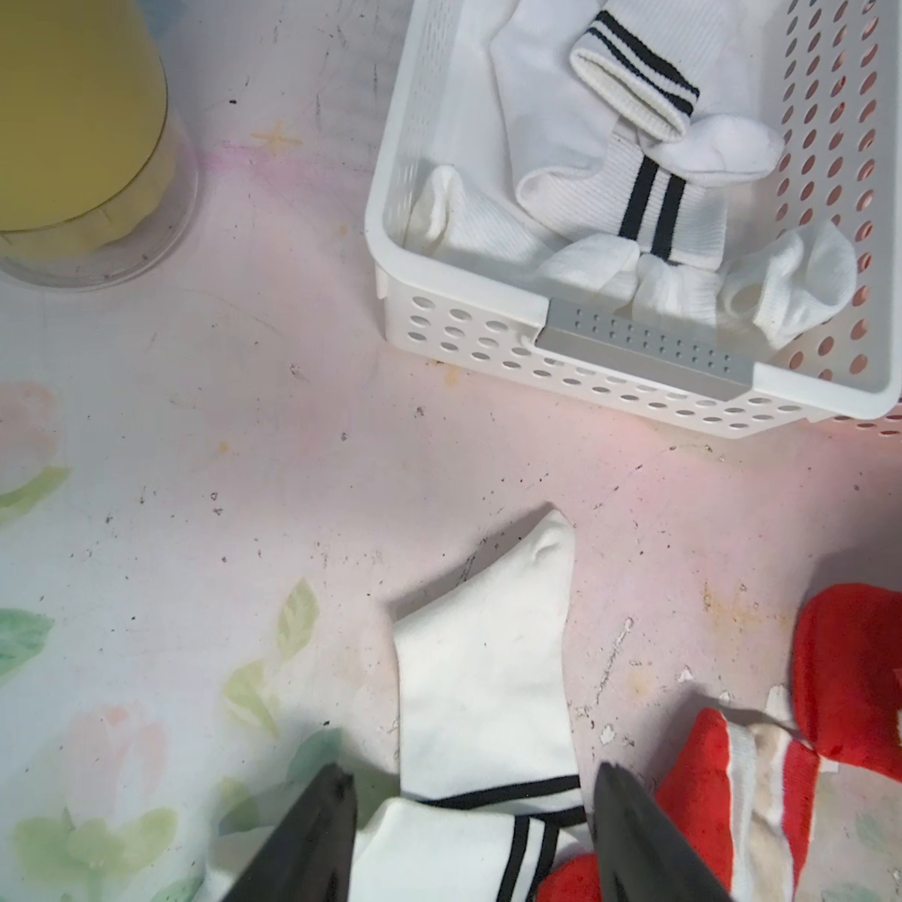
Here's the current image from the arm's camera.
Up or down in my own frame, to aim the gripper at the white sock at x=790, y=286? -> up
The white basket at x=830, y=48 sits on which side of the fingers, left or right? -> right
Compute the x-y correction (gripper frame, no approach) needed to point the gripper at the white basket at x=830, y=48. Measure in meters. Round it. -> right: 0.19 meters; up: 0.16 meters
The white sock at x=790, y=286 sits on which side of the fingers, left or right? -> right
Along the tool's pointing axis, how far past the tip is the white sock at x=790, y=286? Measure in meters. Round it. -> 0.18 meters
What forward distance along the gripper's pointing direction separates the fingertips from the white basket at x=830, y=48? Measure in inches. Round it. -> 11 inches
